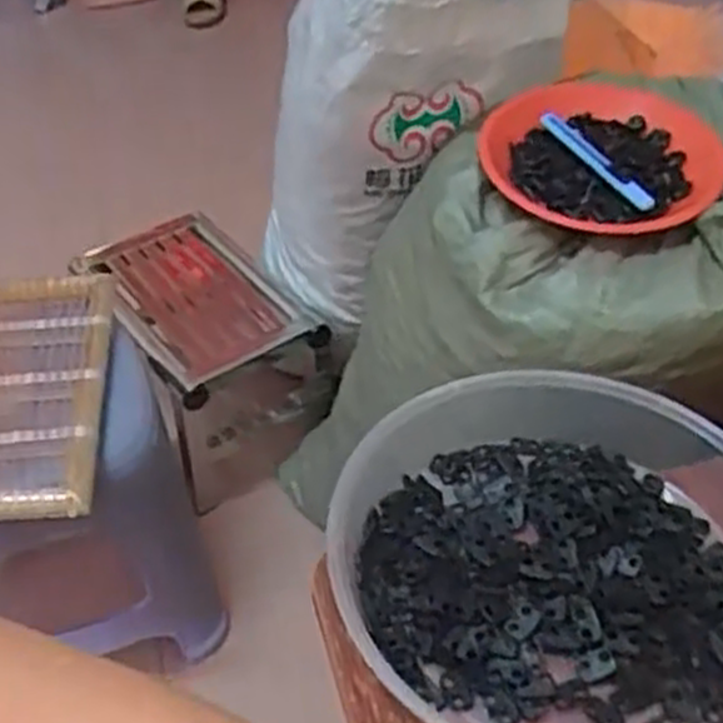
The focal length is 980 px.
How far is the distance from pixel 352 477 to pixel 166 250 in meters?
0.84

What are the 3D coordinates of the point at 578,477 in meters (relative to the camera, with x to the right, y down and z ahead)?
(0.118, 0.063, 0.537)

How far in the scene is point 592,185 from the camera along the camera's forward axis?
79.9 cm

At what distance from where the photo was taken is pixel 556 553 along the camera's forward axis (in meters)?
0.50

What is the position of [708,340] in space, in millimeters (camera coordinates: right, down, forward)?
(252, -15, 716)

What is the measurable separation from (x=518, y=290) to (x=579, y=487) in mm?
264

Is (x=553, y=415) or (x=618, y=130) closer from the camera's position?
(x=553, y=415)

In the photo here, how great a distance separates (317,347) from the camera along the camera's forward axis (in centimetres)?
116.1

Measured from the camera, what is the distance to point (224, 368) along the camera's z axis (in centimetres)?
108.3

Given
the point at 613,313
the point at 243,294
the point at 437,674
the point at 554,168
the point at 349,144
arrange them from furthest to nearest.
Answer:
the point at 243,294 > the point at 349,144 > the point at 554,168 > the point at 613,313 > the point at 437,674

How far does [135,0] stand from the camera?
2.30 meters

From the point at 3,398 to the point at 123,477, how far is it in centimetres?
13.3

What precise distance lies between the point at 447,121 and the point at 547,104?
0.10 m

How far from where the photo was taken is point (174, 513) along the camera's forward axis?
90.1 centimetres

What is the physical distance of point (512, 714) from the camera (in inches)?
17.43

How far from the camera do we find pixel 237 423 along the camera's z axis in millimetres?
1205

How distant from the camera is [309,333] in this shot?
1136mm

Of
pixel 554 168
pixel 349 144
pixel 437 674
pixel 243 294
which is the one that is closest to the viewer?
pixel 437 674

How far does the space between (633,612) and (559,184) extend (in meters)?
0.43

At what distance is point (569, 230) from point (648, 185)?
3.58 inches

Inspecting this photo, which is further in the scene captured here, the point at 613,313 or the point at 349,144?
the point at 349,144

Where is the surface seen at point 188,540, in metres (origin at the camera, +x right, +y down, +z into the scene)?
(-0.162, 0.167, 0.913)

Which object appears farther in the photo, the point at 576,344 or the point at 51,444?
the point at 51,444
